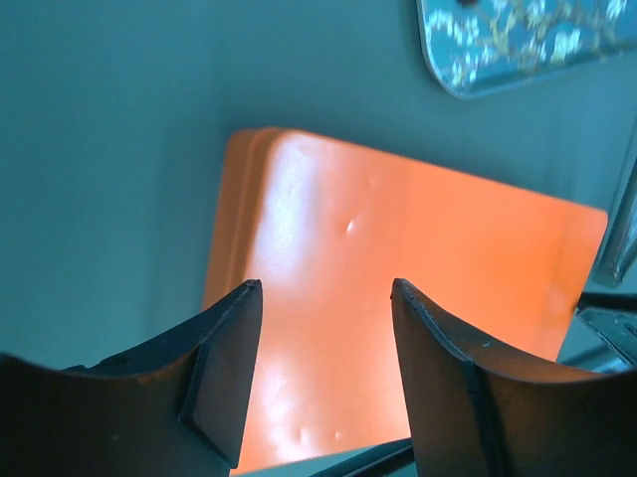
I'm wondering how far point (x=396, y=41) is from point (x=26, y=248). In centimetres, please. Leave out the unit.
27.5

How far is point (x=156, y=358) away from point (x=315, y=235) (centimetres)? Leave out the unit.
14.2

Can you tell how far point (x=309, y=141) is from the camera (centimetres)? Leave out the unit.
20.0

please estimate depth for point (x=396, y=41)
In centimetres, please. Leave out the unit.
28.6

